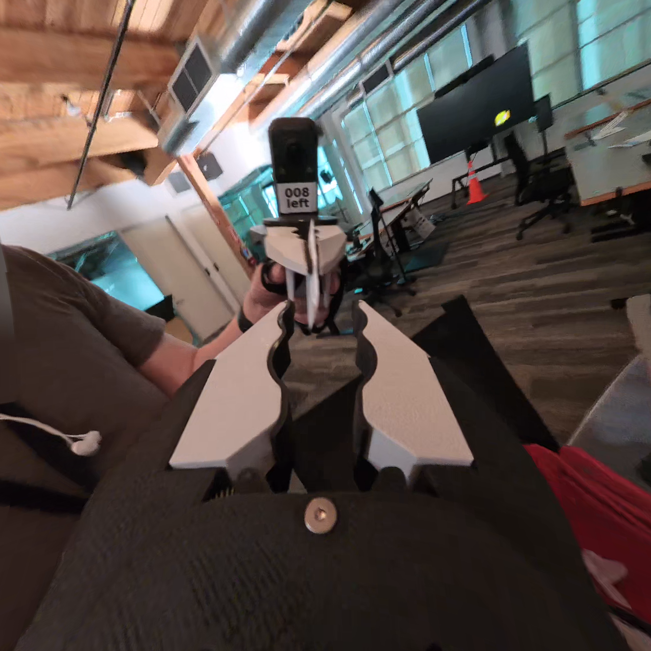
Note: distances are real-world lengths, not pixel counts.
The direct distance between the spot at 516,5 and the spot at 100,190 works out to 7.22 m.
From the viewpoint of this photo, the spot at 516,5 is 4.22 m away.
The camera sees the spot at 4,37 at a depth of 2.12 m.
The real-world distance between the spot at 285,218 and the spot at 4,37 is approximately 3.72 m.
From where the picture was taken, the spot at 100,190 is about 4.54 m away.
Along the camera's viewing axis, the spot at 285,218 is 0.28 m out.
